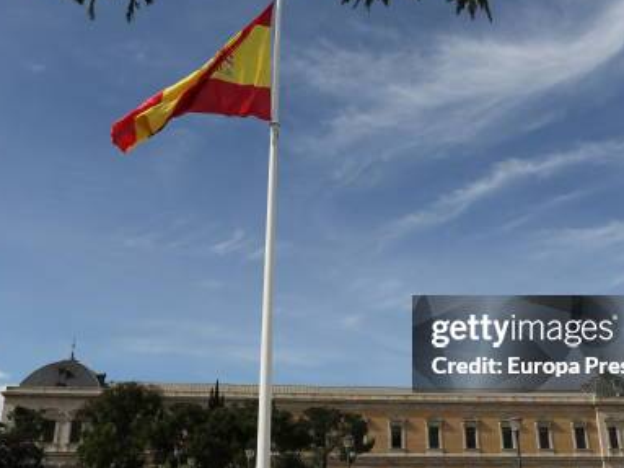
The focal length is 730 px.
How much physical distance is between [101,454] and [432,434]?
27851 millimetres

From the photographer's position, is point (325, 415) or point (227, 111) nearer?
point (227, 111)

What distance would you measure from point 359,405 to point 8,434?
26187 mm

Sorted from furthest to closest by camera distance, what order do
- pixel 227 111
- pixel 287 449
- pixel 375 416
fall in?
pixel 375 416 > pixel 287 449 > pixel 227 111

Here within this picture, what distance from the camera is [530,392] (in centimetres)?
6200

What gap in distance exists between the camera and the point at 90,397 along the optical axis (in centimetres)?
5912

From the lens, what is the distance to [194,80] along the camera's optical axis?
1791 cm

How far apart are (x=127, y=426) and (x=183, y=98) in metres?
30.9

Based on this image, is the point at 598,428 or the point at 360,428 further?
the point at 598,428

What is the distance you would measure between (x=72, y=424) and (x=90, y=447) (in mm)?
17981

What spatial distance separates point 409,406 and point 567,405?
43.2 ft

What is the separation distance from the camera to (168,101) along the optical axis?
58.2 ft

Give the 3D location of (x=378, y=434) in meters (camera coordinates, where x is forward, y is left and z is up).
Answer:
(58.38, -5.34, -16.01)

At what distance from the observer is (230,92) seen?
62.0 feet

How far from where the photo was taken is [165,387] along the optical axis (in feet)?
195

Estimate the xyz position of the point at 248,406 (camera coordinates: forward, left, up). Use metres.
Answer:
(42.91, 3.72, -10.11)

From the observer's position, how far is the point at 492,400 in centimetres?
6049

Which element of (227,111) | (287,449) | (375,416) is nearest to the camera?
(227,111)

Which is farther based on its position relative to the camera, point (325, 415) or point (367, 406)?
point (367, 406)

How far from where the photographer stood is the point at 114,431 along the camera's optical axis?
42.5 metres

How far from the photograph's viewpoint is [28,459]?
4751 cm

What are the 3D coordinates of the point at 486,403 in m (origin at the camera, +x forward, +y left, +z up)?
(60.25, -14.41, -14.00)

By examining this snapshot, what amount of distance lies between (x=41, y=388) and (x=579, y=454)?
43.8 meters
